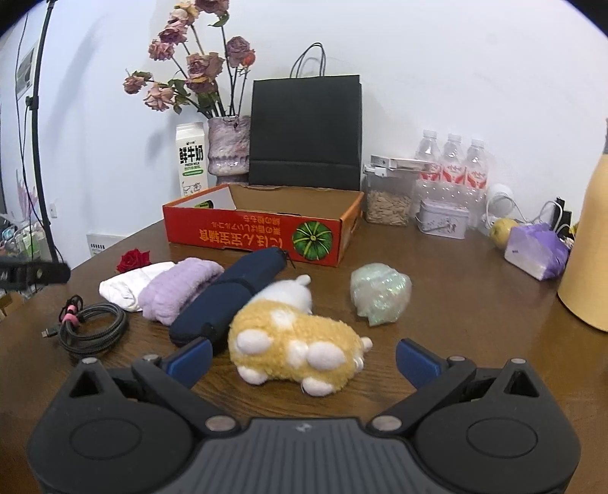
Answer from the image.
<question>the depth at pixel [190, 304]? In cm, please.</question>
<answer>24.9 centimetres.</answer>
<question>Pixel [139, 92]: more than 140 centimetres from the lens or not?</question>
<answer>No.</answer>
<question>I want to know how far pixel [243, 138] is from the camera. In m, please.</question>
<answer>0.599 metres.</answer>
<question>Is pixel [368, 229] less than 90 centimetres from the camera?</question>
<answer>Yes.</answer>
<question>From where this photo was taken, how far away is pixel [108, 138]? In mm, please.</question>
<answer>798 millimetres.</answer>
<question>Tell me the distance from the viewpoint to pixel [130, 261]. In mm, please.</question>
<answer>337 millimetres.</answer>
